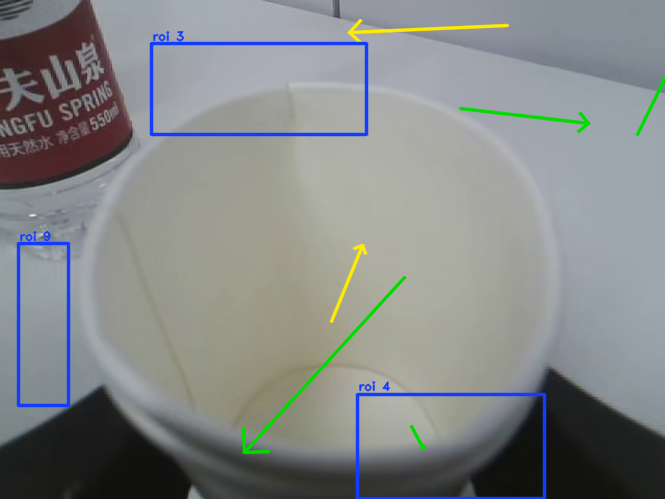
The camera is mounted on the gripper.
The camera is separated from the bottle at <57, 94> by 16.8 cm.
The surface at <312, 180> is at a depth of 10.1 cm.
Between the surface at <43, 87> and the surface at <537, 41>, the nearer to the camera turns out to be the surface at <43, 87>.
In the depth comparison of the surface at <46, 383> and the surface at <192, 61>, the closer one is the surface at <46, 383>.
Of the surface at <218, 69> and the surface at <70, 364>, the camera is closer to the surface at <70, 364>.
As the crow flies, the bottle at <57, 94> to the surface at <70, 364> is 8.8 cm.
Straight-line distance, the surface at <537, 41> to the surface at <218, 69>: 21.3 cm.
